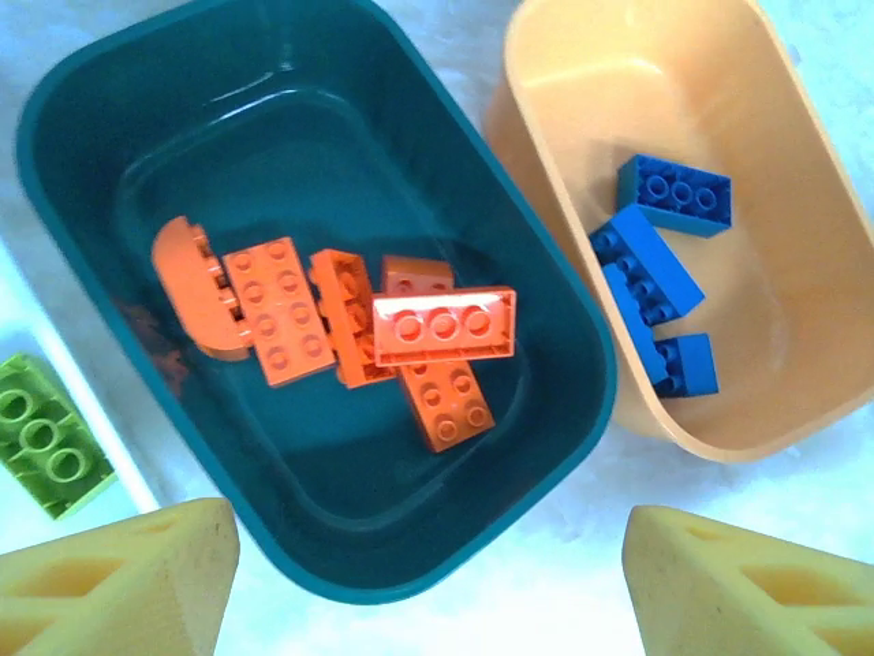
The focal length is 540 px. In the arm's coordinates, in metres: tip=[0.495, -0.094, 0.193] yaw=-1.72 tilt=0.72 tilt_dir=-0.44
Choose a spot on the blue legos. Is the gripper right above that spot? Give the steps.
Blue legos: at (656, 272)
Going straight down, the gripper lands at: (342, 484)
Error right in the picture ≈ 0.154 m
Error up in the picture ≈ 0.106 m
Picture right, in the arm's axes = (cos(yaw), sin(yaw)) = (cos(-1.72), sin(-1.72)) = (-0.149, -0.989)
Picture up, in the arm's axes = (-sin(yaw), cos(yaw)) = (0.989, -0.149)
Move = error right × picture right + error up × picture up = 0.154 × (-0.149, -0.989) + 0.106 × (0.989, -0.149) = (0.082, -0.168) m
Goal = tip + move = (0.495, -0.094) + (0.082, -0.168) = (0.577, -0.262) m
Length of the move = √(0.082² + (-0.168)²) = 0.187 m
Lined up (within 0.02 m)? 0.187 ≥ 0.02, so no
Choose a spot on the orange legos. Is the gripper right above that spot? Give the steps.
Orange legos: at (444, 328)
Going straight down, the gripper lands at: (342, 484)
Error right in the picture ≈ 0.041 m
Error up in the picture ≈ 0.071 m
Picture right, in the arm's axes = (cos(yaw), sin(yaw)) = (cos(-1.72), sin(-1.72)) = (-0.149, -0.989)
Picture up, in the arm's axes = (-sin(yaw), cos(yaw)) = (0.989, -0.149)
Move = error right × picture right + error up × picture up = 0.041 × (-0.149, -0.989) + 0.071 × (0.989, -0.149) = (0.064, -0.051) m
Goal = tip + move = (0.495, -0.094) + (0.064, -0.051) = (0.559, -0.145) m
Length of the move = √(0.064² + (-0.051)²) = 0.082 m
Lined up (within 0.02 m)? 0.082 ≥ 0.02, so no
